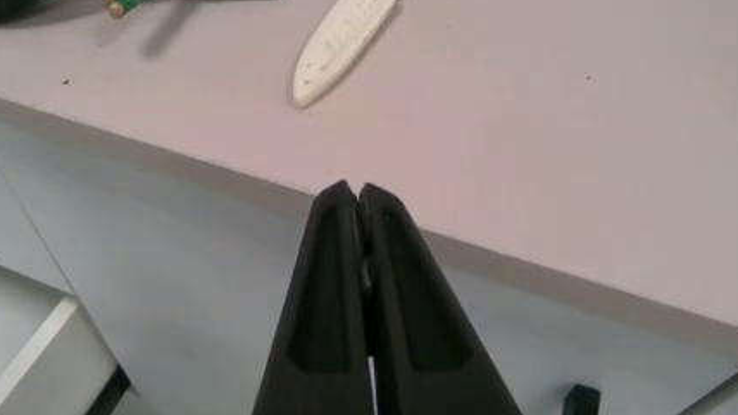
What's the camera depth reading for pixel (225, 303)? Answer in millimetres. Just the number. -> 339
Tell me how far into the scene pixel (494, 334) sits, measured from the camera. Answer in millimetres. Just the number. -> 259
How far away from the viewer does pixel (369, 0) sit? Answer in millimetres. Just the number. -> 298
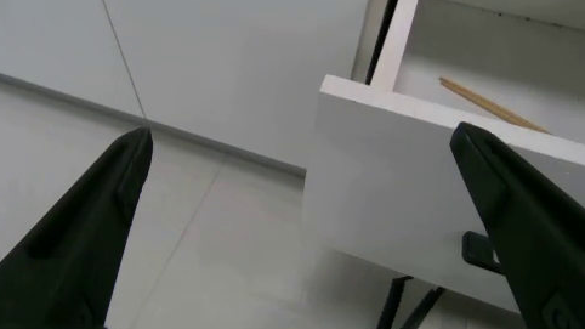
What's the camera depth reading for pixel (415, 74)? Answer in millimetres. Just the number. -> 519
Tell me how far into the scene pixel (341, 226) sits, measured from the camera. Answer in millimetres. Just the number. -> 365
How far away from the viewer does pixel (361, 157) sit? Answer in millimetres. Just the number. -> 286
